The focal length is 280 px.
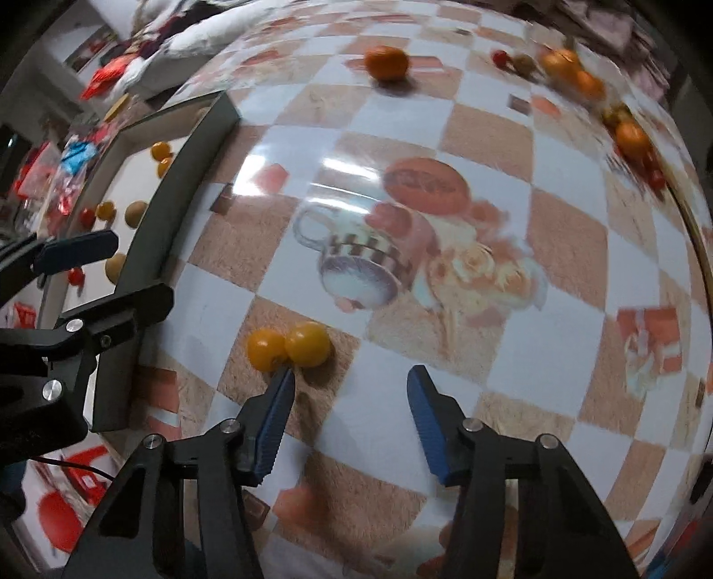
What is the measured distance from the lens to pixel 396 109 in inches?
6.42

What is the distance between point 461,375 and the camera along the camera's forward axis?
12.1cm

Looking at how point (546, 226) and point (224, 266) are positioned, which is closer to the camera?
point (546, 226)

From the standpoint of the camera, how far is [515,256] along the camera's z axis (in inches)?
5.00

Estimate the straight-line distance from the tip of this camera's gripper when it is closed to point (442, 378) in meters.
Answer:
0.044

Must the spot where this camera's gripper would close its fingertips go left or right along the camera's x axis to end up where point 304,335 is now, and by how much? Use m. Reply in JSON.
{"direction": "left", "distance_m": 0.021}

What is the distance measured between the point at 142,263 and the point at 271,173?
0.110 meters

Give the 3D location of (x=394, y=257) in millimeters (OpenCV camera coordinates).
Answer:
(23, -24, 139)

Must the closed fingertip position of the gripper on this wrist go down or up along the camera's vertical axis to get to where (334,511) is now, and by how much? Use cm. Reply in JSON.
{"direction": "down", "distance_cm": 7.4}

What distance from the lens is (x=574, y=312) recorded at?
0.114 m

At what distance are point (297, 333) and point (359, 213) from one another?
7.5 centimetres

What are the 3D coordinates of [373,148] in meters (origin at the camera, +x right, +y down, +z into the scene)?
(0.015, -0.101, 0.157)

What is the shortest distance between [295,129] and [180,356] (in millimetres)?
181

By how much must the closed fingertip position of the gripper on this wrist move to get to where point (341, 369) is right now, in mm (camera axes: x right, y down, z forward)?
(-5, -5, 3)

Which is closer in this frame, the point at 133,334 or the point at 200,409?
the point at 133,334

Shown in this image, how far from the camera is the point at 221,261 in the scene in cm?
15.9

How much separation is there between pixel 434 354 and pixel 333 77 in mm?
244

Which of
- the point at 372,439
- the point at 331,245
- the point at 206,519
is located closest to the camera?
the point at 206,519

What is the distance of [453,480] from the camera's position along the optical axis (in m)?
0.062

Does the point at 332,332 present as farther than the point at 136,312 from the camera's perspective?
Yes

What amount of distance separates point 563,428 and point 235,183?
0.850 feet

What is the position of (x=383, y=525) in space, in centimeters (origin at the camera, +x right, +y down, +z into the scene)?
(1.8, 11.6, 10.8)

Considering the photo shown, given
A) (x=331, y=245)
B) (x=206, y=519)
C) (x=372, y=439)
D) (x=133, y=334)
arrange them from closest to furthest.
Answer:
(x=206, y=519), (x=133, y=334), (x=372, y=439), (x=331, y=245)

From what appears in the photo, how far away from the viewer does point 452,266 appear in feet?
0.434

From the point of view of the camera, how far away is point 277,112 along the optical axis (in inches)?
7.28

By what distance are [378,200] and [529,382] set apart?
0.128 m

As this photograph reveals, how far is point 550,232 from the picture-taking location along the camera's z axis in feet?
0.412
